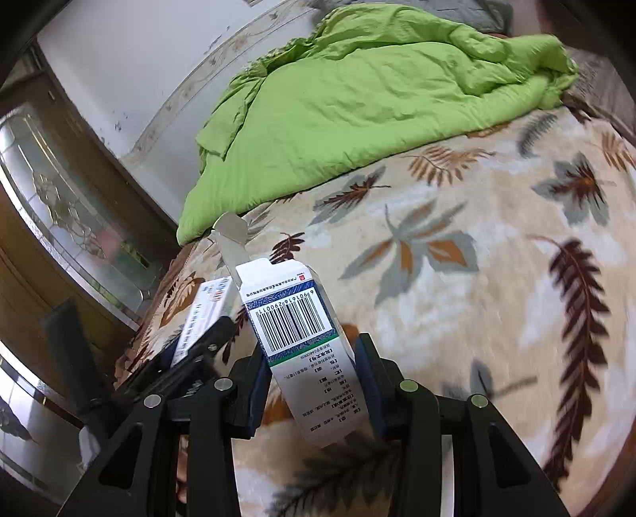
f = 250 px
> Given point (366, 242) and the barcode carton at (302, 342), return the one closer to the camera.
Closer: the barcode carton at (302, 342)
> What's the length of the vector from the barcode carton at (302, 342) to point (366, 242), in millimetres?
~216 mm
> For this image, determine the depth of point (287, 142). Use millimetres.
506 mm or so.
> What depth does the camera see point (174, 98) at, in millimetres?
718 mm, roughly.
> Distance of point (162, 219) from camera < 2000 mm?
Yes
